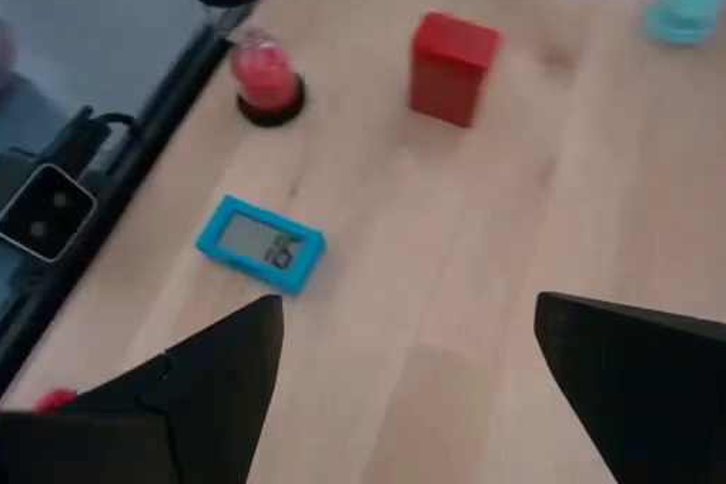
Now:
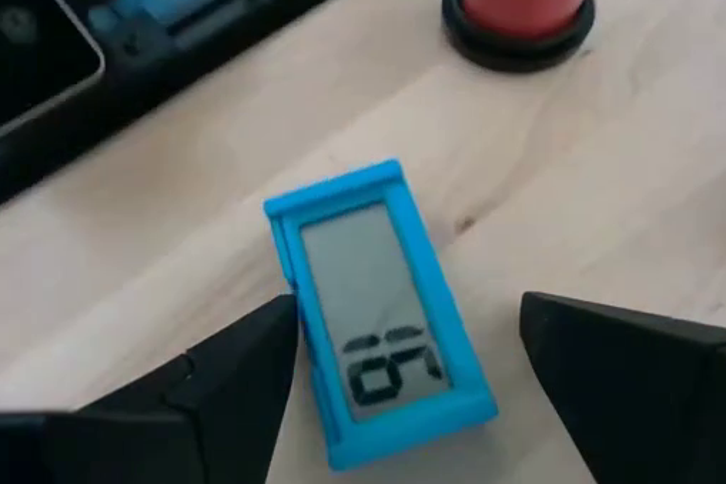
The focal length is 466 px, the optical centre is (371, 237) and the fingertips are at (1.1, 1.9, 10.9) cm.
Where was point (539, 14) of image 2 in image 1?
[280, 95]
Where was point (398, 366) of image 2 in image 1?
[286, 250]
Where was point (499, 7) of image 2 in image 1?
[264, 101]
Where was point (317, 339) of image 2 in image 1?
[250, 263]
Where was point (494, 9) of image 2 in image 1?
[262, 102]
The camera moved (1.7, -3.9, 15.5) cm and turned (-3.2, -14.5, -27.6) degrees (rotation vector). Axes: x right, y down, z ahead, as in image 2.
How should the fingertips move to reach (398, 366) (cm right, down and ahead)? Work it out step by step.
Same point in image 1: (286, 250)
Lens distortion: small
Corrected for the turn = (286, 250) rotated by (3.2, 14.5, 27.6) degrees = (410, 212)
Shift in y = 212 - 366 = -154 px
Pixels from centre = 212 - 237 = -25 px
Depth = (focal length * move down - pixels from centre * move ahead) / shift = (466 * (-3.9) - (-25) * 15.5) / (-154) = (-1817.4 - (-387.5)) / (-154) = -1429.9 / (-154) = 9.3 cm
Right of the camera = (x - centre x) * depth / focal length = (398 - 371) * 9.3 / 466 = 0.5 cm
Down from the camera = (y - centre y) * depth / focal length = (366 - 237) * 9.3 / 466 = 2.6 cm
From the fingertips = (right, down, depth) - fingertips = (0.5, 2.6, 9.3) - (1.1, 1.9, 10.9) = (-0.6, 0.7, -1.6) cm
Would closing now pinch that exact spot? yes
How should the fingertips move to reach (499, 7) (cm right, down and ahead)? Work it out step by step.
Same point in image 1: (264, 101)
Lens distortion: small
Corrected for the turn = (264, 101) rotated by (3.2, 14.5, 27.6) degrees = (460, 68)
Shift in y = 68 - 7 = 61 px
Pixels from centre = 68 - 237 = -169 px
Depth = (focal length * move down - pixels from centre * move ahead) / shift = (466 * (-3.9) - (-169) * 15.5) / 61 = (-1817.4 - (-2619.5)) / 61 = 802.1 / 61 = 13.1 cm
Right of the camera = (x - centre x) * depth / focal length = (499 - 371) * 13.1 / 466 = 3.6 cm
Down from the camera = (y - centre y) * depth / focal length = (7 - 237) * 13.1 / 466 = -6.5 cm
From the fingertips = (right, down, depth) - fingertips = (3.6, -6.5, 13.1) - (1.1, 1.9, 10.9) = (2.5, -8.4, 2.2) cm
Would closing now pinch that exact spot? no
